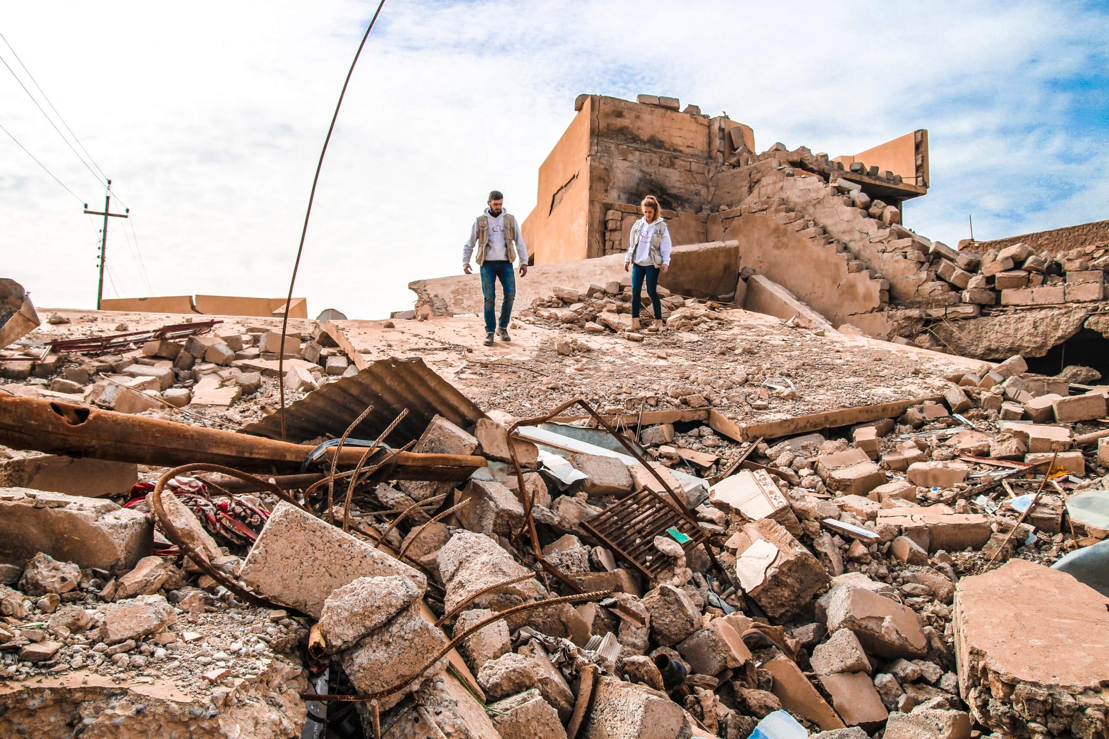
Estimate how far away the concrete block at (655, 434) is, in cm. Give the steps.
Endpoints: (641, 437), (674, 432)
Actual span ~ 27.4 cm
Apparent span = sqrt((674 - 641)**2 + (437 - 432)**2) = 33 px
Focal length ~ 640 px
Depth = focal length * actual span / apparent span = 640 * 27.4 / 33 = 531.4 cm
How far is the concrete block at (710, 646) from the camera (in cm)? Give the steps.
Endpoints: (691, 669), (740, 636)
Actual span ~ 23.6 cm
Apparent span = sqrt((740 - 691)**2 + (669 - 636)**2) = 59 px
Depth = focal length * actual span / apparent span = 640 * 23.6 / 59 = 256.0 cm
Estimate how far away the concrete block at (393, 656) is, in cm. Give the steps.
Endpoints: (355, 688), (439, 630)
Actual span ~ 26.1 cm
Apparent span = sqrt((439 - 355)**2 + (688 - 630)**2) = 102 px
Depth = focal length * actual span / apparent span = 640 * 26.1 / 102 = 163.8 cm
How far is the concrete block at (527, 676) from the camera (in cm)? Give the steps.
Endpoints: (479, 668), (574, 698)
Actual span ~ 29.5 cm
Apparent span = sqrt((574 - 479)**2 + (698 - 668)**2) = 100 px
Depth = focal length * actual span / apparent span = 640 * 29.5 / 100 = 188.8 cm
